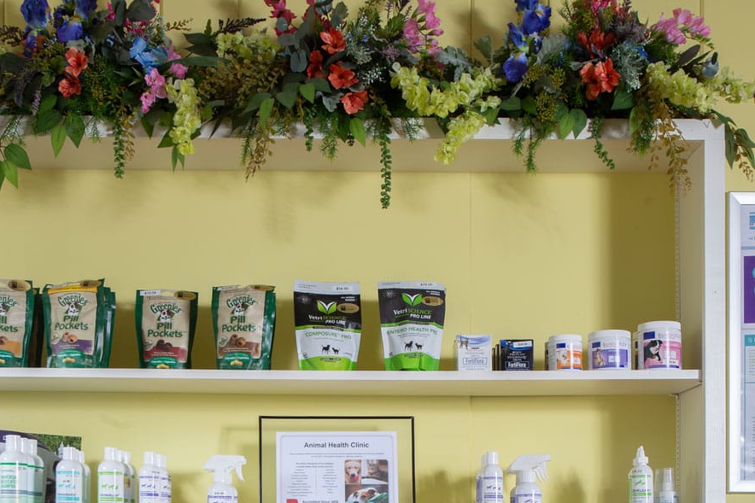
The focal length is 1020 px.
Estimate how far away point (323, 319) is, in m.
2.307
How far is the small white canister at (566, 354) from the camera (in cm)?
227.0
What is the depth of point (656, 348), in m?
2.238
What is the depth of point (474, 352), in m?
2.279
